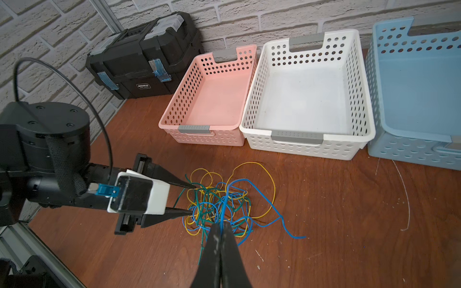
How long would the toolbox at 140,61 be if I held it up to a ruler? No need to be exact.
422 millimeters.
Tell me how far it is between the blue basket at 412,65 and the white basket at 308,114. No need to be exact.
253 millimeters.
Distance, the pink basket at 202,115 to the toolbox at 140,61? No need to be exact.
261 millimeters.
